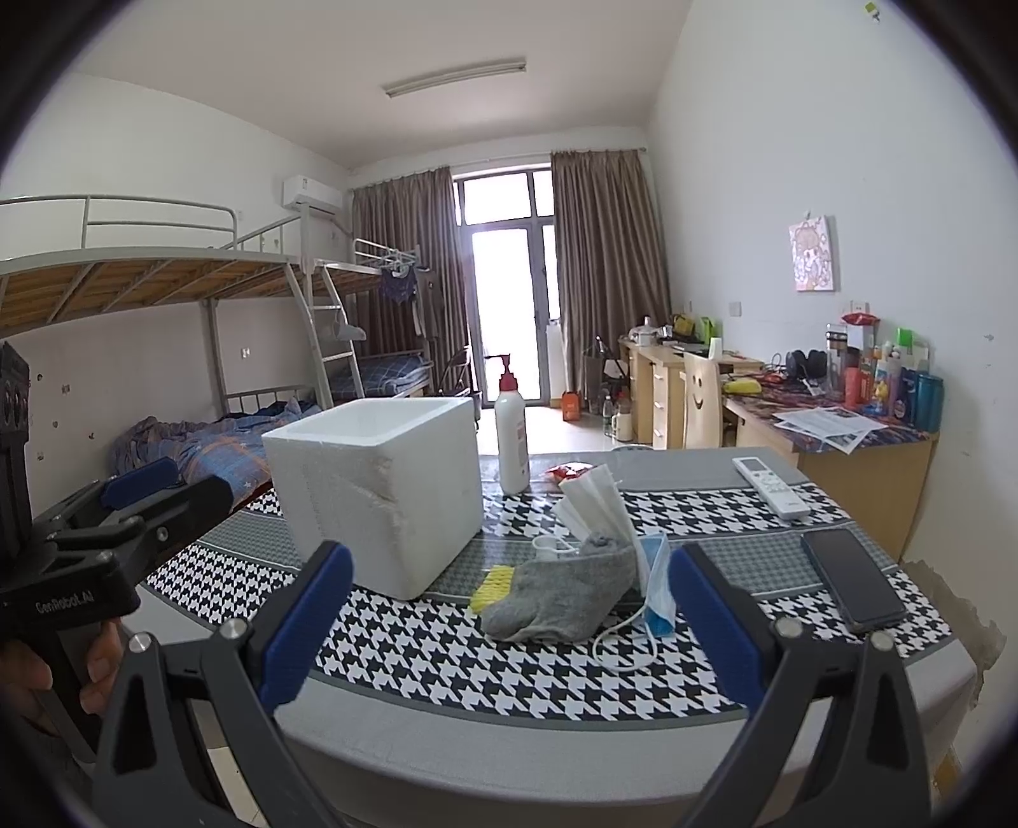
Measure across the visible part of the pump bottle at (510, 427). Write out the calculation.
Actual size ≈ 18.8 cm
Opposite edges: (506, 362), (515, 494)
Size in pixels = √((515 - 506)² + (494 - 362)²) = 132 px
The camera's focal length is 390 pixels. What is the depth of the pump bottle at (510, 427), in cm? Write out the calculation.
Distance = focal length × actual size / size in pixels = 390 × 18.8 / 132 = 55.5 cm
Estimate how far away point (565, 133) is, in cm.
327.5
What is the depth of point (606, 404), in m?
3.246
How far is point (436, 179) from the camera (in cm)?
357.6
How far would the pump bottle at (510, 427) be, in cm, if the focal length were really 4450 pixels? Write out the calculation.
Distance = focal length × actual size / size in pixels = 4450 × 18.8 / 132 = 633.8 cm
